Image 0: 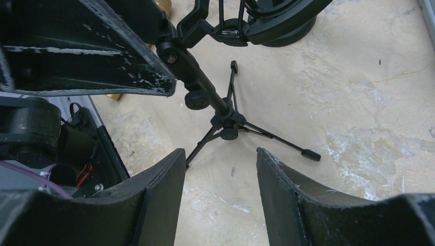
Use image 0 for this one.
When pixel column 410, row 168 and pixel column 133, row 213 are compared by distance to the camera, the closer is pixel column 133, row 213.
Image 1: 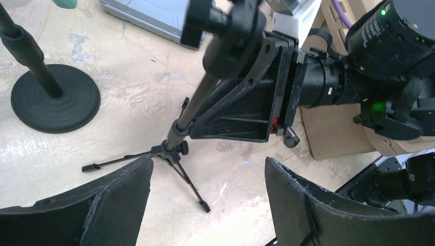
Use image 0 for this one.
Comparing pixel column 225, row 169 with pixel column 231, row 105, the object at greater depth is pixel column 225, row 169.
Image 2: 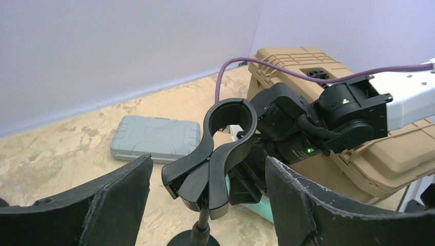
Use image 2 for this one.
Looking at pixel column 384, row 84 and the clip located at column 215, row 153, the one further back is pixel column 384, row 84.
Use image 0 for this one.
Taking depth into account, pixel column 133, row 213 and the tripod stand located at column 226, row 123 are 0.206 meters apart.
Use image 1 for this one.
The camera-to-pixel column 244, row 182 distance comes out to 0.400 meters.
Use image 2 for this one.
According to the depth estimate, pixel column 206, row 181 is 0.156 meters from the camera.
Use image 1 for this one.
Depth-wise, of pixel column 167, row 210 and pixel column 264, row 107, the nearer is pixel column 264, row 107.
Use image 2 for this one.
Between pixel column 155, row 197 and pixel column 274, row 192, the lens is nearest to pixel column 274, row 192.
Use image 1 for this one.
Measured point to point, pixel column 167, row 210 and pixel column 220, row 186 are 0.096 meters apart.
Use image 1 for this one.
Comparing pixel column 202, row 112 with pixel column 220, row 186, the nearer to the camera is pixel column 202, row 112.
